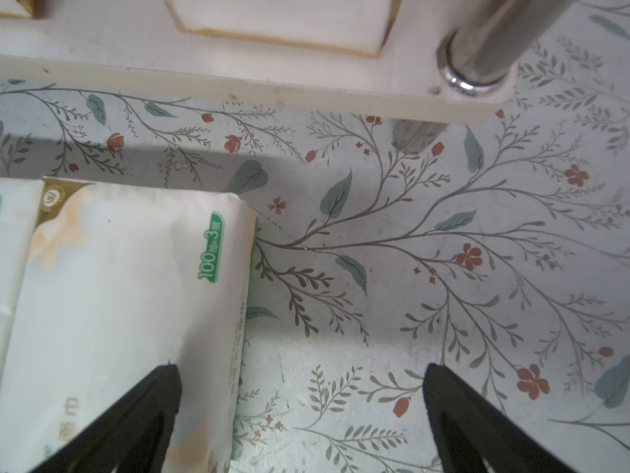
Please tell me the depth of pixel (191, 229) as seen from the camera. 4.4 in
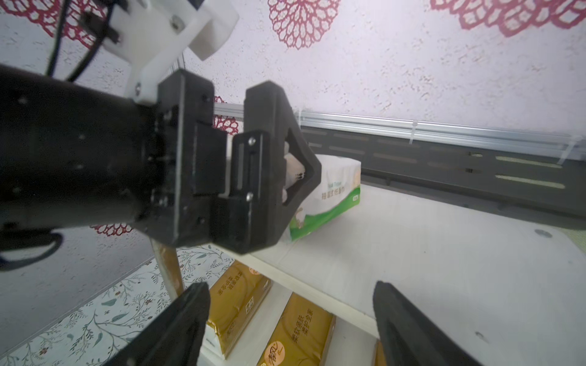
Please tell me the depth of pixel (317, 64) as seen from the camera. 18.2 in
